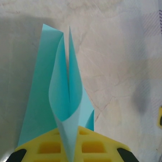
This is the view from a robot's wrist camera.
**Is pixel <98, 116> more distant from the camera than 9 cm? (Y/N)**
Y

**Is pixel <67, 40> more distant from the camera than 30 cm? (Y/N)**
N

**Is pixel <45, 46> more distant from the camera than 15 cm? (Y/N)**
N

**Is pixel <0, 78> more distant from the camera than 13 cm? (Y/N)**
N

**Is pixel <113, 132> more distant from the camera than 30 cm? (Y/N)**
N

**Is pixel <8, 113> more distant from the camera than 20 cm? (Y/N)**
N

